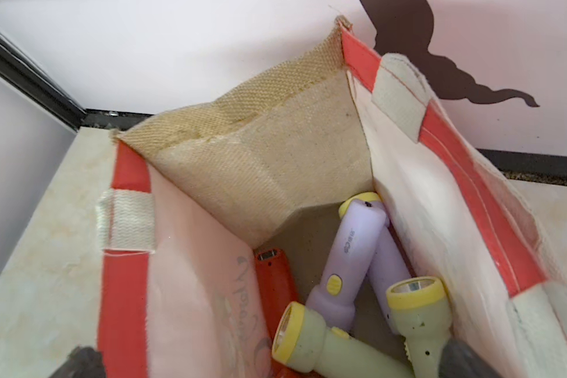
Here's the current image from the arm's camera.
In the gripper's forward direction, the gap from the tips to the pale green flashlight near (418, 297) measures 6.0 inches.
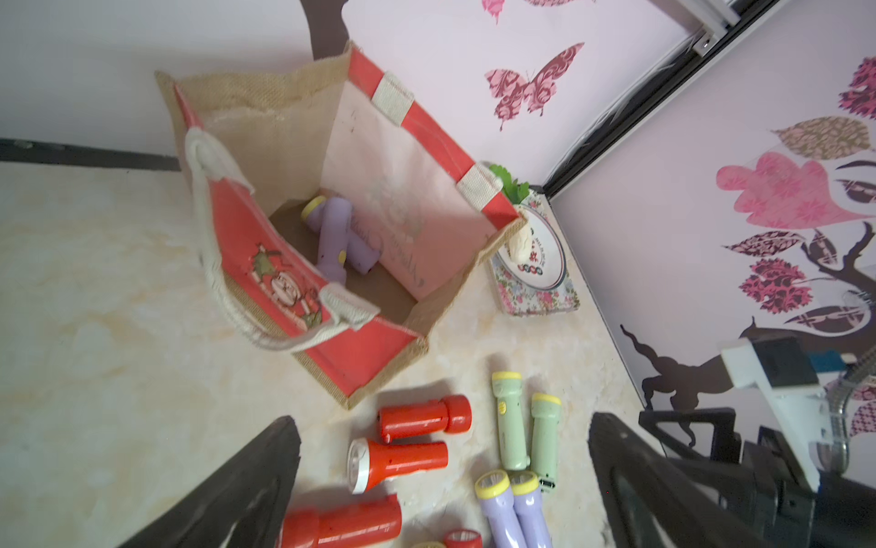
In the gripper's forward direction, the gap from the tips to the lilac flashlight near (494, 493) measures 6.1 inches.
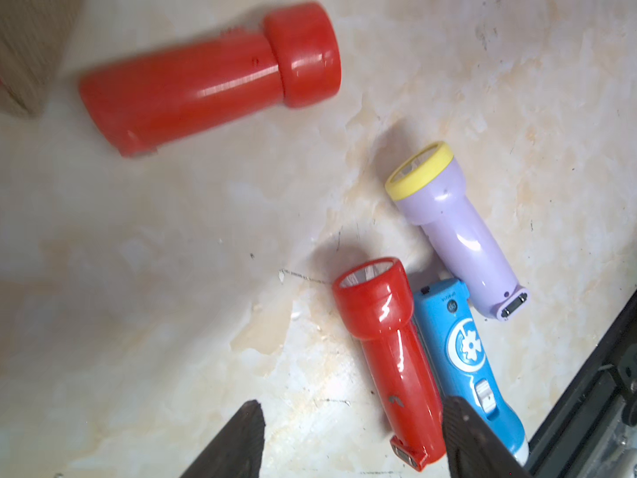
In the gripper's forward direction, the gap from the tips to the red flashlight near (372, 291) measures 2.9 inches.
